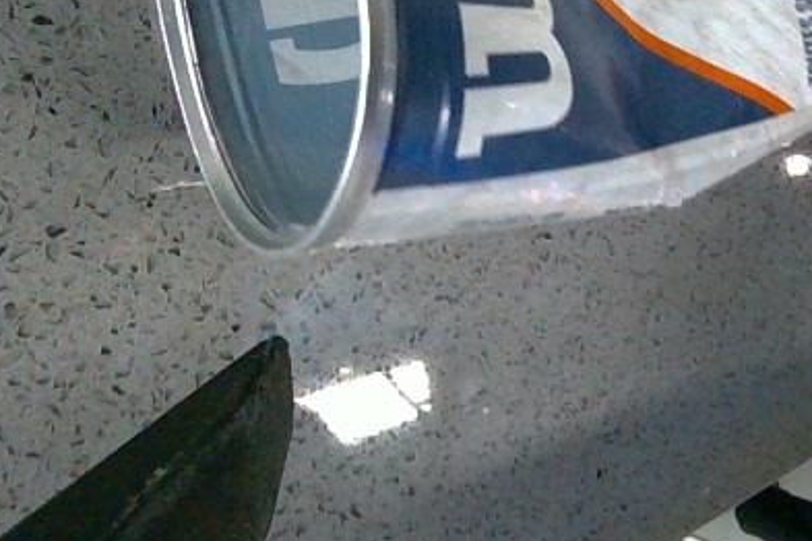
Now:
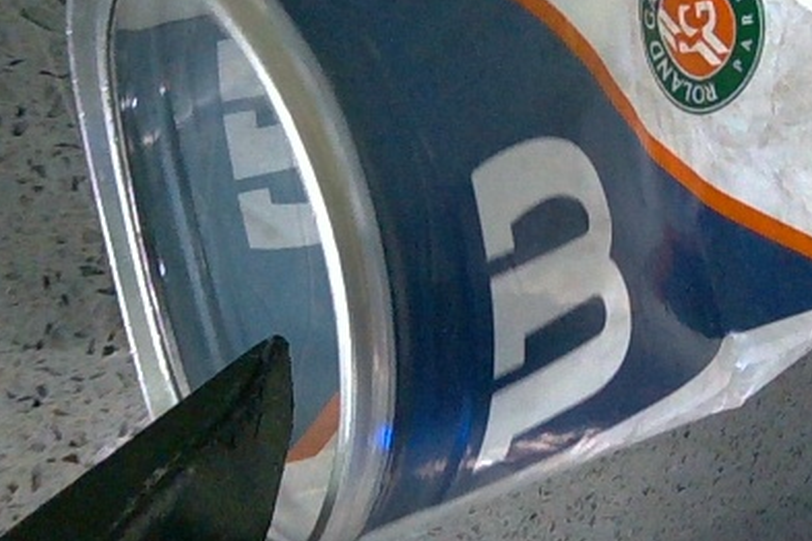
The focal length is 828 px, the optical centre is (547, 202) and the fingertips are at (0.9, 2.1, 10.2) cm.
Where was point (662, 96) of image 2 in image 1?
out of view
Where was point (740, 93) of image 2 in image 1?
out of view
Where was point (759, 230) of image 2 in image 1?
[682, 64]
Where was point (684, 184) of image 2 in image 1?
[617, 20]
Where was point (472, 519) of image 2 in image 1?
[480, 345]
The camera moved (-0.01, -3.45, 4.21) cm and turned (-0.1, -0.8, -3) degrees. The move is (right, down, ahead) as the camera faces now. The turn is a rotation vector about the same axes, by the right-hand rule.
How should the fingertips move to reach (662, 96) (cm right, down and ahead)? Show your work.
In image 1: out of view, so can't triangulate
Depth by eye ≈ 12.0 cm
Right of the camera = (x - centre x) * depth / focal length = (662 - 547) * 12.0 / 828 = 1.7 cm
Down from the camera = (y - centre y) * depth / focal length = (96 - 202) * 12.0 / 828 = -1.5 cm
Offset = (right, down, depth) - fingertips = (1.7, -1.5, 12.0) - (0.9, 2.1, 10.2) = (0.8, -3.6, 1.8) cm
If I closed now, would that point be between the fingertips? no
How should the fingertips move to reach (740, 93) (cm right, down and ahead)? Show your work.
In image 1: out of view, so can't triangulate
Depth by eye ≈ 13.2 cm
Right of the camera = (x - centre x) * depth / focal length = (740 - 547) * 13.2 / 828 = 3.1 cm
Down from the camera = (y - centre y) * depth / focal length = (93 - 202) * 13.2 / 828 = -1.7 cm
Offset = (right, down, depth) - fingertips = (3.1, -1.7, 13.2) - (0.9, 2.1, 10.2) = (2.2, -3.8, 3.0) cm
If I closed now, would that point be between the fingertips? no
